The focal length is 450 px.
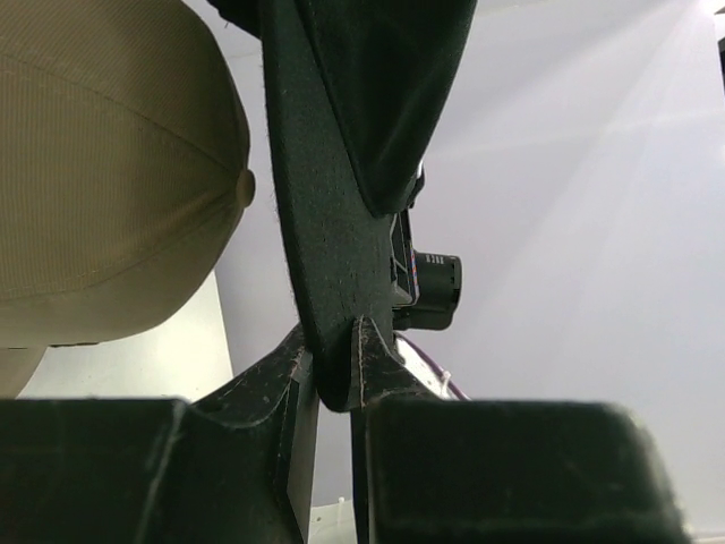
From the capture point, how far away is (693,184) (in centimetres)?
80.6

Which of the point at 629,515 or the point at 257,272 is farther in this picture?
the point at 257,272

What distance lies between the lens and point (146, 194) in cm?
15.2

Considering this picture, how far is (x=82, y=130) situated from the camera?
0.13 metres

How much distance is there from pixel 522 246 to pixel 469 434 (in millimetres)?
852

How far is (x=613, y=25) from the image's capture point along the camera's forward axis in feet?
2.63

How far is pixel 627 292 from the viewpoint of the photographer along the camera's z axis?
2.686 feet

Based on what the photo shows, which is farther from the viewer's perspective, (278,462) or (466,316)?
(466,316)

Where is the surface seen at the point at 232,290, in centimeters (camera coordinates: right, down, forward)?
(-23.2, 2.8, 85.1)

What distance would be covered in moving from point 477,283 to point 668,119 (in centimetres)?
45.9

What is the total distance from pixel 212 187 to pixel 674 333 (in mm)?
924

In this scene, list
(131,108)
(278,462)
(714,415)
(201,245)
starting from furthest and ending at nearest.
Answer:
(714,415), (201,245), (131,108), (278,462)

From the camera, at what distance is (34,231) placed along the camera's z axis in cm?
13.4

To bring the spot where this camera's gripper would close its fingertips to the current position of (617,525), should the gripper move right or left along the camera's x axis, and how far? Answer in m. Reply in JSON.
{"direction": "right", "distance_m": 0.023}

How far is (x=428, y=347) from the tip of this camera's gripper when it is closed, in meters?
0.71

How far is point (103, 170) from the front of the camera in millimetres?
140

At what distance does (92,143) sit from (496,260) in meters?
0.78

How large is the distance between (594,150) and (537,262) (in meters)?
0.23

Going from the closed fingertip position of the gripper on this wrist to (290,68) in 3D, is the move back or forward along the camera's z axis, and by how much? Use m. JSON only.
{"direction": "back", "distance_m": 0.039}

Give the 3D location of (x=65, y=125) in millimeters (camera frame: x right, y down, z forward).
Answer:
(-85, -45, 130)

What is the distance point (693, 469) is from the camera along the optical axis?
0.82m

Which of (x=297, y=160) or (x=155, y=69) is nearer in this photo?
(x=297, y=160)

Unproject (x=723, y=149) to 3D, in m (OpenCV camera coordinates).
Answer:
(0.674, -0.232, 0.803)

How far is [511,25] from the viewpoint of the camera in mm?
810

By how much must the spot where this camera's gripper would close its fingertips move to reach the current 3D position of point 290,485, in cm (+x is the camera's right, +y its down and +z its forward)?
(-0.6, 2.0, -7.1)

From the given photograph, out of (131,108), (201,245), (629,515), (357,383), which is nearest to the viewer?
(629,515)
